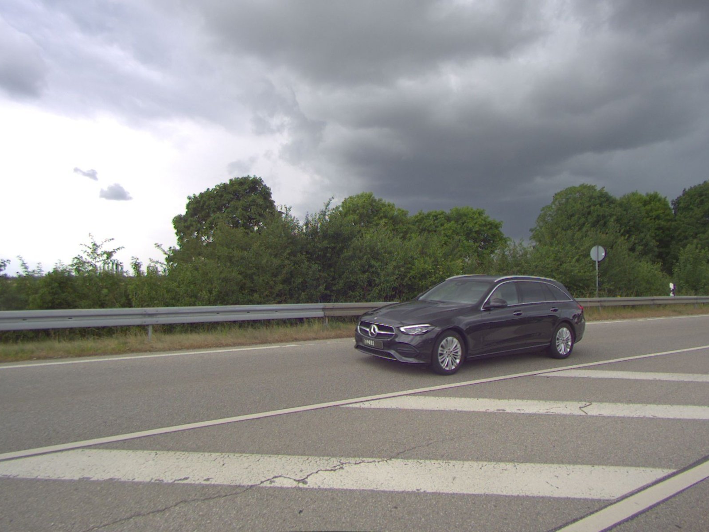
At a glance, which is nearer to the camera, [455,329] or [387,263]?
[455,329]

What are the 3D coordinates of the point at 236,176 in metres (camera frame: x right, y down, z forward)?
(-9.27, -6.74, 33.83)

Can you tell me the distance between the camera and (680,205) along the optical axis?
4886 cm

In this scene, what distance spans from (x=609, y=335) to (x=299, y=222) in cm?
824

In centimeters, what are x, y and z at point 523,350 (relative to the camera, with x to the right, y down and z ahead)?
(318, 154, 842)

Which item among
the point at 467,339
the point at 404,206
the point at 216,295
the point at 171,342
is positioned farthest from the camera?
the point at 404,206

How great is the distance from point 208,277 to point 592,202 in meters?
43.3

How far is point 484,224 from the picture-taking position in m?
45.7

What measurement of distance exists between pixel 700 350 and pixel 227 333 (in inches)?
377

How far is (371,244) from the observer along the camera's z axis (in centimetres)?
1438

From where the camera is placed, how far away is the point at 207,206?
30954 mm

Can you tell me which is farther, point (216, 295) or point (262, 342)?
point (216, 295)

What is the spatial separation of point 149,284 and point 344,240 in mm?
5588

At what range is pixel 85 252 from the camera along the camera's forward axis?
411 inches

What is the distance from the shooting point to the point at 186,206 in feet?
103

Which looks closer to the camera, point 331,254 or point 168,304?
point 168,304

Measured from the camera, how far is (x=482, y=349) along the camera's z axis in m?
7.01

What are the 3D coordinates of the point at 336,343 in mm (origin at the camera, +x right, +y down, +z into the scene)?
(-365, 1482, 8661)

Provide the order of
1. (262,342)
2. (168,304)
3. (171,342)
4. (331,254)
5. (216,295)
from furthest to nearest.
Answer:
(331,254), (216,295), (168,304), (262,342), (171,342)

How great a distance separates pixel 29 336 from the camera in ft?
28.4

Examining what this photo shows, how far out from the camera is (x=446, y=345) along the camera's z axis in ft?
23.8

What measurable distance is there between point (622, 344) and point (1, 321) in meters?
11.9

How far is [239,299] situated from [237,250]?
4.00 ft
